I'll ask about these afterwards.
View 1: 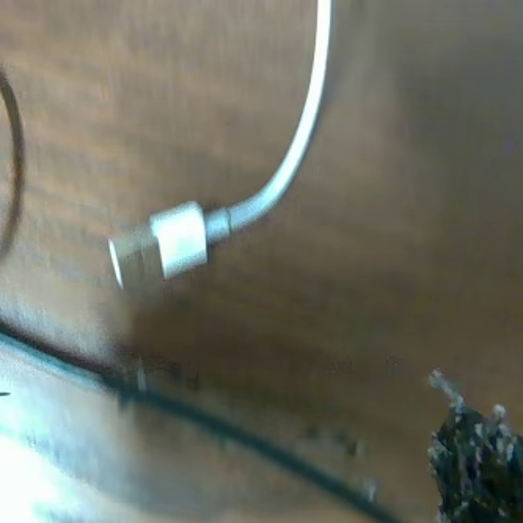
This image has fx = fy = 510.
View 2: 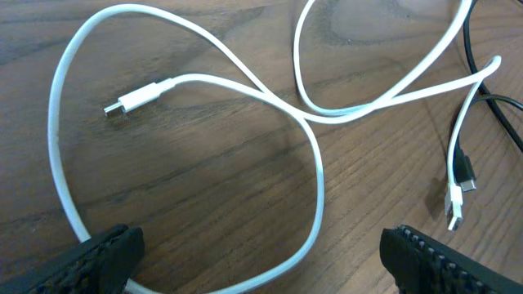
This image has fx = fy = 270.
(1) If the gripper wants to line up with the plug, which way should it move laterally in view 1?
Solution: Left
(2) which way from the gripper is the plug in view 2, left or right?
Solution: Right
